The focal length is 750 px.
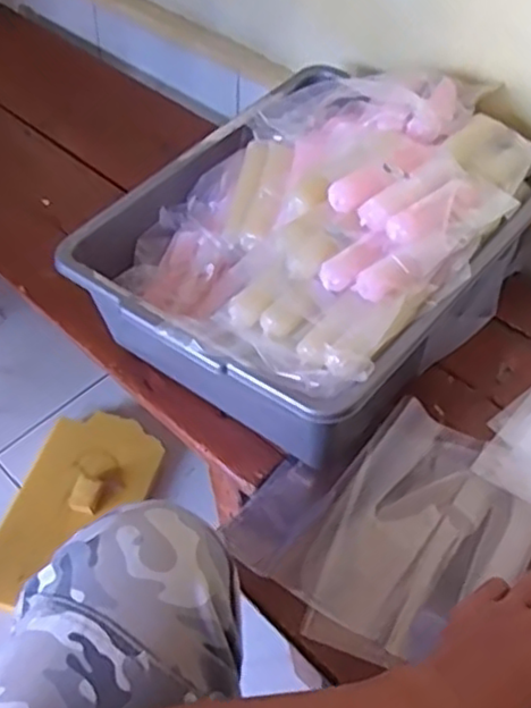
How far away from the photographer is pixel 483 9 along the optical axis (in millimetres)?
708

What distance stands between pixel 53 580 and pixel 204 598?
10.4 cm

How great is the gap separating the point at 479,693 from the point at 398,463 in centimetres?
21.9

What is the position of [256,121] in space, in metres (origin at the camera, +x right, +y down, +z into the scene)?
(-0.008, -0.230, 0.747)

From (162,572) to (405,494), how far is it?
9.58 inches

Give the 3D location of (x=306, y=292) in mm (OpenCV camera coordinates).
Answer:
(32, -47, 570)

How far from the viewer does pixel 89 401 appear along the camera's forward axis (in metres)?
1.083

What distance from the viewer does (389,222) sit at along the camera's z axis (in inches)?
23.22

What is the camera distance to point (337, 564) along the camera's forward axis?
1.886 ft

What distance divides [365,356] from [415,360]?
14.0 cm

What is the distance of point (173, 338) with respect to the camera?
0.564 m

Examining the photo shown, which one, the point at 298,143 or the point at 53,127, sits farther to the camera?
the point at 53,127

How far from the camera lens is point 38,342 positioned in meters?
1.131

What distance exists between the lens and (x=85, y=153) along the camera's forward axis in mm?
1120

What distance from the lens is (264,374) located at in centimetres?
54.2

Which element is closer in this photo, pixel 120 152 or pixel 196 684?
pixel 196 684

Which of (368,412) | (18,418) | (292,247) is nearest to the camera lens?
(292,247)

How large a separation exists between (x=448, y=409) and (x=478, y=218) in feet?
0.567

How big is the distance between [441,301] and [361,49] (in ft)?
1.739

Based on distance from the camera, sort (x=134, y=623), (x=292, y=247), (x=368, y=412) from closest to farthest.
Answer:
(x=134, y=623) → (x=292, y=247) → (x=368, y=412)

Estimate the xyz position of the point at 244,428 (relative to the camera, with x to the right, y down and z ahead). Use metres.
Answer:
(-0.019, 0.067, 0.664)

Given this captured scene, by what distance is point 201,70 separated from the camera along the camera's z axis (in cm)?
106.5

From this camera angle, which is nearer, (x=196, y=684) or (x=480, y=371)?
(x=196, y=684)
